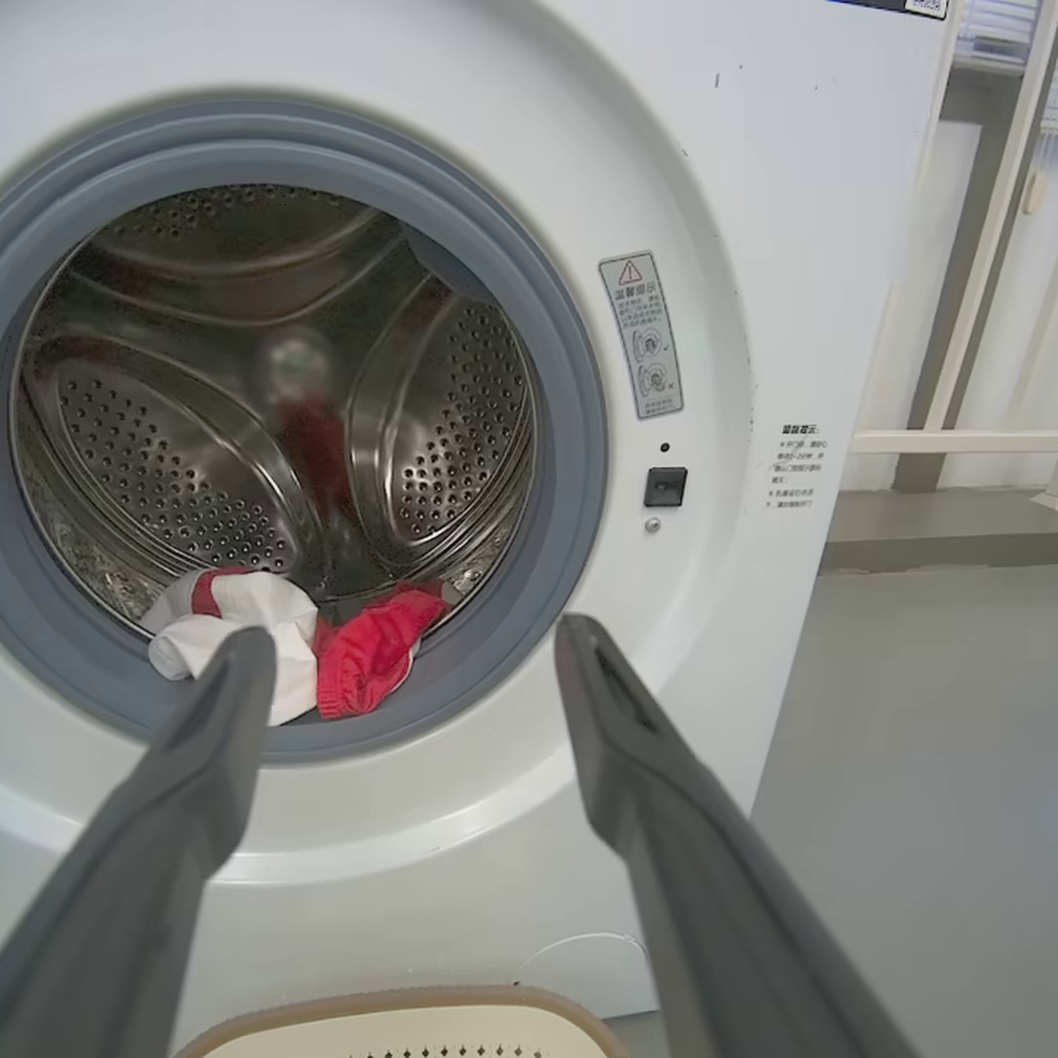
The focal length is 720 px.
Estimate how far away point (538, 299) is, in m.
0.322
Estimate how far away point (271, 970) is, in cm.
43.6
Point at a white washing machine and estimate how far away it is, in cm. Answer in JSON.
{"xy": [820, 265], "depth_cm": 32.0}
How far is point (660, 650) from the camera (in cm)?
40.4
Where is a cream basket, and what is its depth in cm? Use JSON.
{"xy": [407, 1021], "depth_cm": 42.6}
